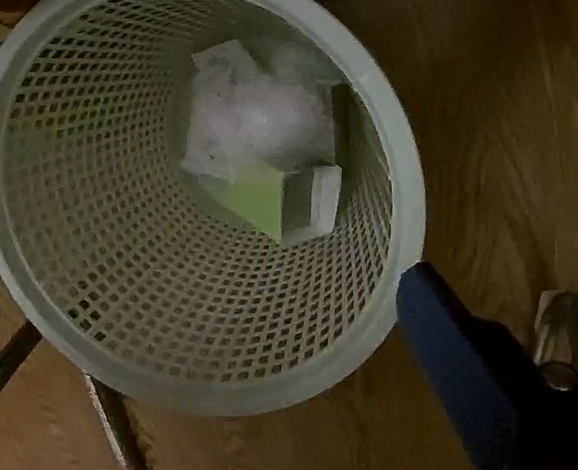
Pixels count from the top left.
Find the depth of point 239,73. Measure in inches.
Looking through the camera, point 239,73 is about 15.3 inches away.
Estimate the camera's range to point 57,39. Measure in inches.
Point 57,39 is at a depth of 9.8 inches.
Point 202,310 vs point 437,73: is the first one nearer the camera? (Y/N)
Y.
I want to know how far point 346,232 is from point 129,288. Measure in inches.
The distance of point 346,232 from point 129,288 is about 6.1 inches.
